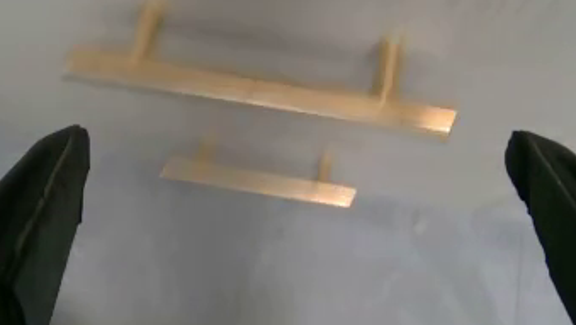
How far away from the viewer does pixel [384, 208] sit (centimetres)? 62.0 cm.
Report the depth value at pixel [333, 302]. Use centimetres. 59.5 cm.
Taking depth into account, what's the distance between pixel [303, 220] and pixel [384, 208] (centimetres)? 9.0 cm.
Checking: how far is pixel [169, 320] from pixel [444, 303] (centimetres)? 29.2 cm.
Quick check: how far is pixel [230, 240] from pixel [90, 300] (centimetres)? 15.8 cm.
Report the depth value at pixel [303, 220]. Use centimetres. 61.4 cm.
